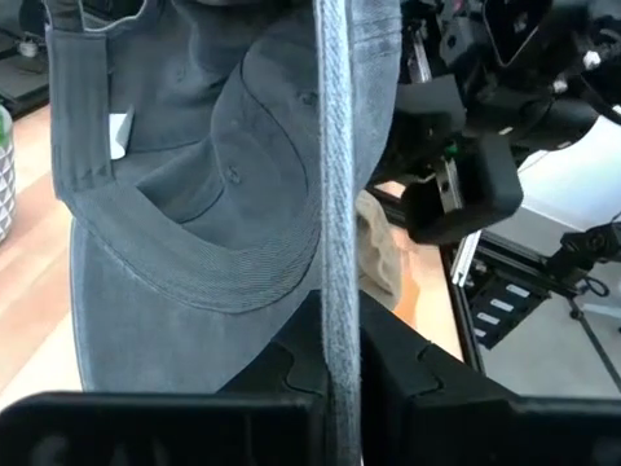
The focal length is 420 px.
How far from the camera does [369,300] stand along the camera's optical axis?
97 millimetres

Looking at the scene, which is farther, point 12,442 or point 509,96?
point 509,96

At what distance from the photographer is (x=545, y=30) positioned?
191 mm

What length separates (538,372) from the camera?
90.12 inches

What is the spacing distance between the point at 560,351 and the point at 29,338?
282.9cm

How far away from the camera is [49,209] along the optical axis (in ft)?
1.604

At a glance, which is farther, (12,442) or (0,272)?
(0,272)

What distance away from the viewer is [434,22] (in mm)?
242

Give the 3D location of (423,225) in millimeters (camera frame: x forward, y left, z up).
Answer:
(235, -62, 4)

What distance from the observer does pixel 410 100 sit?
0.684 ft

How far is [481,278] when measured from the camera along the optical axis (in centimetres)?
91.2

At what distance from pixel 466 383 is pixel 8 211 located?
0.486 m

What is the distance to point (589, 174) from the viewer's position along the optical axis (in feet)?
10.354

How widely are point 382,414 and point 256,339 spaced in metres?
0.088

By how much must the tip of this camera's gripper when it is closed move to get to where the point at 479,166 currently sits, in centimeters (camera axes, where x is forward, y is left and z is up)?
(9.8, -7.8, 5.2)

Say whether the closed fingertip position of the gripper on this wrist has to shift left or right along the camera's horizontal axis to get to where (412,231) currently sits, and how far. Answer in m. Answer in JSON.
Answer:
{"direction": "right", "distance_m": 0.053}

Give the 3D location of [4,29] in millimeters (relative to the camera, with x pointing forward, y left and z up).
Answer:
(2398, 1847, 1231)

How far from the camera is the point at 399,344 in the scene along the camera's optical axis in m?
0.075

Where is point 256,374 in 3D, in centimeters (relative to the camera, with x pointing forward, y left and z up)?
(6.3, 0.8, -2.2)

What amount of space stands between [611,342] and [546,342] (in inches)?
26.08

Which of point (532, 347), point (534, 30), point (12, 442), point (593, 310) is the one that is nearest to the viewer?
point (12, 442)

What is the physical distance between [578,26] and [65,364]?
0.432 m

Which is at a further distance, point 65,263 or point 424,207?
point 65,263

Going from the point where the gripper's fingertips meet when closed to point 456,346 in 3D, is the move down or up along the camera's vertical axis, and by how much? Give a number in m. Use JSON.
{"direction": "down", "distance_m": 0.142}

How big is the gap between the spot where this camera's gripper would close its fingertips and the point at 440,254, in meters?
0.733

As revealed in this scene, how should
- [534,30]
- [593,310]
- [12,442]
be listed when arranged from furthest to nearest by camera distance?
[593,310] > [534,30] > [12,442]

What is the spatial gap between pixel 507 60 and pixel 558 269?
805mm
